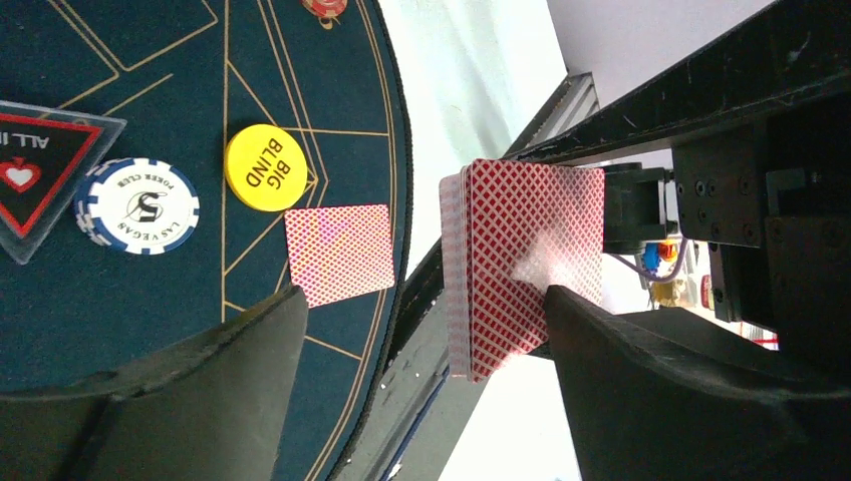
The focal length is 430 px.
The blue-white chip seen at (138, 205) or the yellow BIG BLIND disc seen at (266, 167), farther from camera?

The yellow BIG BLIND disc

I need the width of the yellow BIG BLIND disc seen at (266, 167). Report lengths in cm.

5.0 cm

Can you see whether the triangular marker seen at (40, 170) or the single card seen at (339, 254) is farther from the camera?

The single card

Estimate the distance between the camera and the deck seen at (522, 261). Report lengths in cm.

13.7 cm

